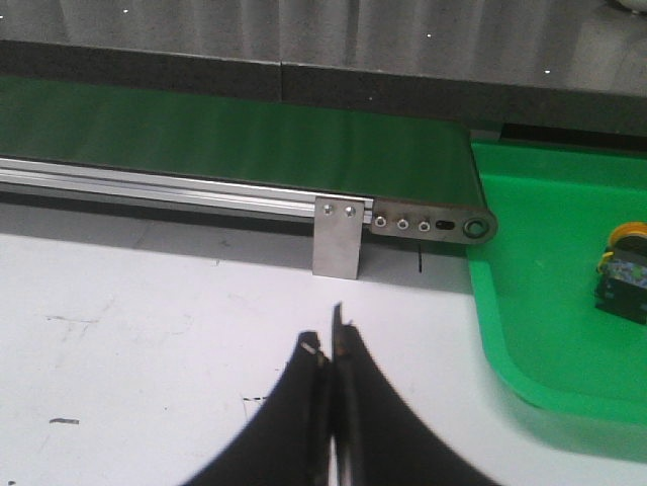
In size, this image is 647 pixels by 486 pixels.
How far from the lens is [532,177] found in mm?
505

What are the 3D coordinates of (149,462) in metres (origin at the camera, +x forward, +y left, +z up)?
(0.246, 0.084, -0.113)

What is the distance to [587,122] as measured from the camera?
0.474 metres

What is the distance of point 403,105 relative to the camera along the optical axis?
1.606ft

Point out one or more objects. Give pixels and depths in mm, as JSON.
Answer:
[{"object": "green tray", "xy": [525, 334], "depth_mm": 329}]

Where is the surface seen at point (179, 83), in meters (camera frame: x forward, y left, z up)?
(0.506, 0.142, 0.149)

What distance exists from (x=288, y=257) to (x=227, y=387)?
0.409ft

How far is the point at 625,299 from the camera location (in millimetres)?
335

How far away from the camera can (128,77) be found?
509mm

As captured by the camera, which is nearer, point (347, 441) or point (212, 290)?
point (347, 441)

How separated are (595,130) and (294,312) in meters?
0.347

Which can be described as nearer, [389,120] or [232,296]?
[232,296]

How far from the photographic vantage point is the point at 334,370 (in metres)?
0.094

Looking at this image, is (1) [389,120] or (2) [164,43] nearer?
(1) [389,120]

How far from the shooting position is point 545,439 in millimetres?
266

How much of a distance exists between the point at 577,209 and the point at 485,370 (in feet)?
0.783

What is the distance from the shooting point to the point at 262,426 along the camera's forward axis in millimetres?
75
